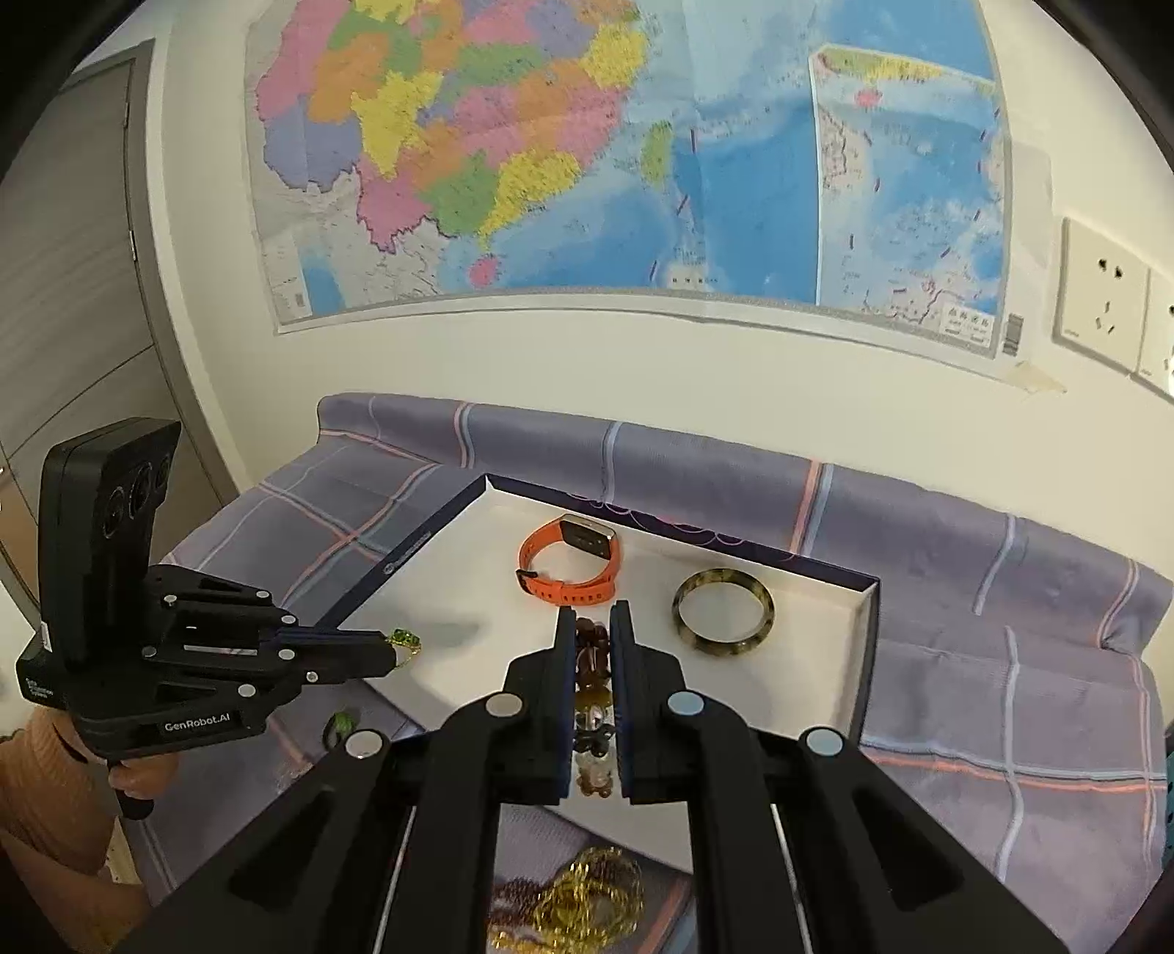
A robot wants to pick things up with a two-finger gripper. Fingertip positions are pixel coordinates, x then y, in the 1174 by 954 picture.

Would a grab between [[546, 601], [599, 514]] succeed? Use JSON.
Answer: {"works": false, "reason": "blocked"}

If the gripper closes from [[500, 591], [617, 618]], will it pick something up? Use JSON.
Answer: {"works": false, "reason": "slips"}

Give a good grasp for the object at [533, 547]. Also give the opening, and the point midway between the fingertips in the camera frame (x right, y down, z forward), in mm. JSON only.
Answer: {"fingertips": [[514, 561], [629, 573]], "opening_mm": 80, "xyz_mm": [-13, 39, 295]}

